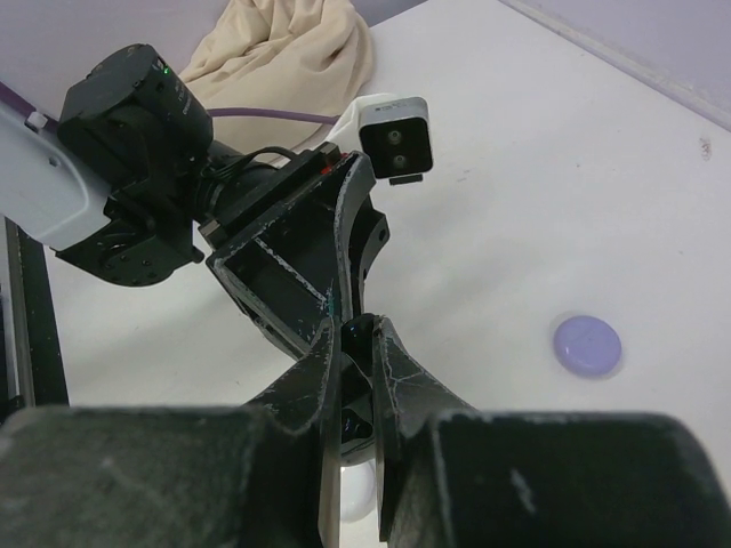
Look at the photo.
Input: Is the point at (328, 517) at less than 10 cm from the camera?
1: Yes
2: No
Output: 1: Yes
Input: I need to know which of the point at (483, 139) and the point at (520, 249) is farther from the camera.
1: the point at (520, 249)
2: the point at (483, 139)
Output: 2: the point at (483, 139)
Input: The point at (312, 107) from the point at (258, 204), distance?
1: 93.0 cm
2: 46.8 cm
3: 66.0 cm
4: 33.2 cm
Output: 4: 33.2 cm
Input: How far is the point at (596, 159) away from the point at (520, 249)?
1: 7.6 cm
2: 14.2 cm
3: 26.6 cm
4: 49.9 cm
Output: 2: 14.2 cm
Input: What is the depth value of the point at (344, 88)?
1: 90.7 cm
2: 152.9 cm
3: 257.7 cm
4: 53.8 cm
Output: 4: 53.8 cm
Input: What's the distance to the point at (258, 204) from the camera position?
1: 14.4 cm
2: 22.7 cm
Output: 2: 22.7 cm
